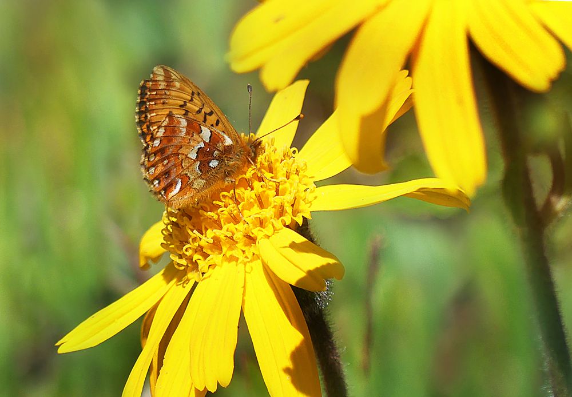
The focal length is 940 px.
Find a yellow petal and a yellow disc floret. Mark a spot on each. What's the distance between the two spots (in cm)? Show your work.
Yellow petal: pixel (389, 193), depth ≈ 11.8 cm
Yellow disc floret: pixel (244, 220), depth ≈ 12.9 cm
Offset across the image ≈ 1.9 cm
Depth offset = 12.9 - 11.8 = 1.1 cm
Distance = √(offset across the image² + depth offset²) = √(1.9² + 1.1²) = 2.2 cm
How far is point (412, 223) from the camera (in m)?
0.169
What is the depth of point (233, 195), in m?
0.131
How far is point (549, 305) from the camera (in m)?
0.112
